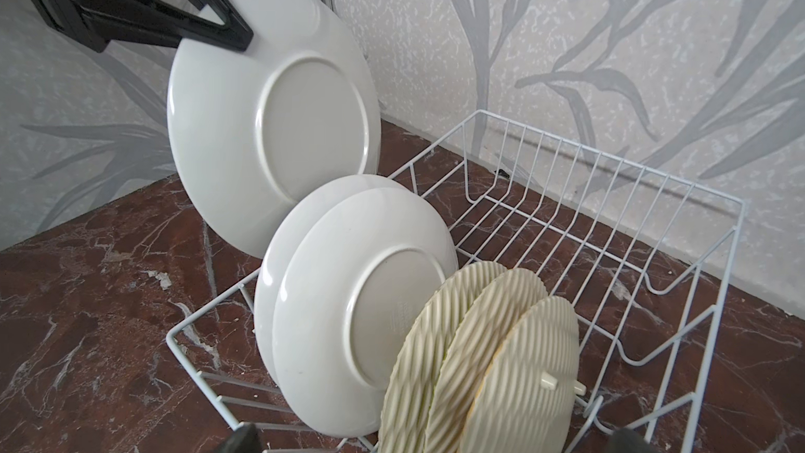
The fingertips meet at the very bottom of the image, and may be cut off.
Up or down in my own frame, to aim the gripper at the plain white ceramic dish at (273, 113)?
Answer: In the gripper frame, the vertical direction toward the plain white ceramic dish at (273, 113) is up.
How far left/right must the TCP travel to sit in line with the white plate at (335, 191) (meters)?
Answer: 0.076 m left.
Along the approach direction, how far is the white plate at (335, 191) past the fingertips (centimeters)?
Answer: 19.7 cm or so.
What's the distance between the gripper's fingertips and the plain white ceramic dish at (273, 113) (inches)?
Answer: About 9.2 in from the plain white ceramic dish at (273, 113).
